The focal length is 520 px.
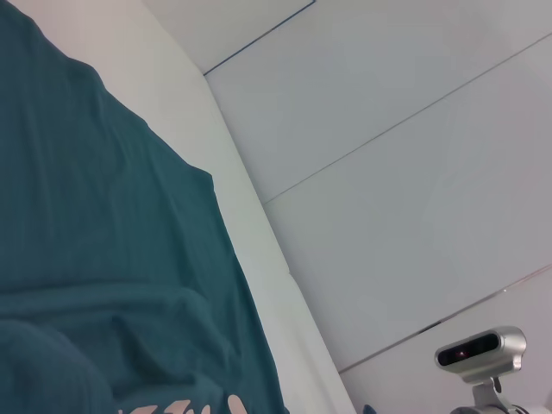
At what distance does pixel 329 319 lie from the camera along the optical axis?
1010 mm

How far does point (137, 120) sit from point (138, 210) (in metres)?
0.18

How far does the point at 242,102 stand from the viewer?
1249 mm

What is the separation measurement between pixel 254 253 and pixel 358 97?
0.47 metres

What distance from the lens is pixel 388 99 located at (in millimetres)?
1108

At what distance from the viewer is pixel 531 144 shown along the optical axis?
3.183 feet

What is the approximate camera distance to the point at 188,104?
1.00 m

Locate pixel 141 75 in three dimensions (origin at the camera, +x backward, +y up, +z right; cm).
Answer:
(-80.6, 20.6, -19.8)

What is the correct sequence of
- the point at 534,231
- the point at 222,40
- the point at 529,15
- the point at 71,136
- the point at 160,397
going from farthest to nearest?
the point at 222,40 → the point at 529,15 → the point at 534,231 → the point at 71,136 → the point at 160,397

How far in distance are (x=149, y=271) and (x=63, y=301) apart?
0.15 metres

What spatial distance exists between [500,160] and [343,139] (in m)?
0.31

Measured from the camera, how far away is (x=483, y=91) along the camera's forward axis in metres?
1.04

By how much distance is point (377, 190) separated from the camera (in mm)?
1055

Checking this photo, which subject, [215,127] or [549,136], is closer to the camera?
[549,136]

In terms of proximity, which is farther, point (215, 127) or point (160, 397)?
point (215, 127)

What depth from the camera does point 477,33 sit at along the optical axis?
1.08 m

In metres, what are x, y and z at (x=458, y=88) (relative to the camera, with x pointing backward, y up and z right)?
(-1.058, 0.244, 0.375)

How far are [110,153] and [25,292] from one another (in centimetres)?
25.3

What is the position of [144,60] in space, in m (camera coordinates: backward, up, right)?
(-0.867, 0.246, -0.207)

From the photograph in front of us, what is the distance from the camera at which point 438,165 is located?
3.361 feet

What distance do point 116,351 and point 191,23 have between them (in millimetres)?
968

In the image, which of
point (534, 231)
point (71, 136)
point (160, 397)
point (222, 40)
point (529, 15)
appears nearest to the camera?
point (160, 397)

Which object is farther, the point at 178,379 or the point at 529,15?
the point at 529,15
